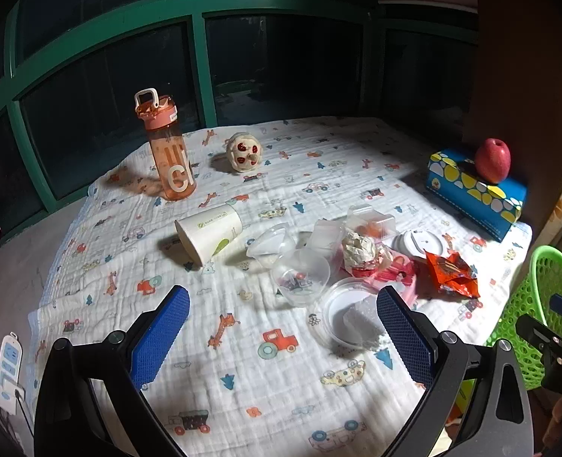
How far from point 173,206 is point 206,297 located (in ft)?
0.778

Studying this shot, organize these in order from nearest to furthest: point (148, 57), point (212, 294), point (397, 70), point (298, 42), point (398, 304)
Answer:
point (398, 304), point (212, 294), point (148, 57), point (298, 42), point (397, 70)

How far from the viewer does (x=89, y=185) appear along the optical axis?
0.526 metres

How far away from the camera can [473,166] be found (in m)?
0.346

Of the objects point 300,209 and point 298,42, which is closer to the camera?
point 300,209

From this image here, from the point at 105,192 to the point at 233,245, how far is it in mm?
454

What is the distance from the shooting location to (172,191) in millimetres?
435

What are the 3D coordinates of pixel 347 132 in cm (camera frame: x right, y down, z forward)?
(21.4, -30.6, 67.9)

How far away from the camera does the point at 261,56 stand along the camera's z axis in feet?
1.774

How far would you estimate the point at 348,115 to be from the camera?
2.617ft

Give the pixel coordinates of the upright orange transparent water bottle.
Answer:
(168, 149)

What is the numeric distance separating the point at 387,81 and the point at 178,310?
0.965 meters

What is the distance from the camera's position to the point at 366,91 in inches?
29.30

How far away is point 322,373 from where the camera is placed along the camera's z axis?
0.207 meters

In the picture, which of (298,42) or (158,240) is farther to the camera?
(298,42)

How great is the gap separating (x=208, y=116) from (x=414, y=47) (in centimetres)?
72.8

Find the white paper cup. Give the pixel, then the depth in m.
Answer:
(208, 232), 0.305 m

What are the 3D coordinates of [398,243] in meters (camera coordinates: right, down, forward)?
(0.180, 0.024, 0.322)

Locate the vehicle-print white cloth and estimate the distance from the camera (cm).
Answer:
(244,359), 22.4 cm

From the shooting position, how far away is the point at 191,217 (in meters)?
0.315
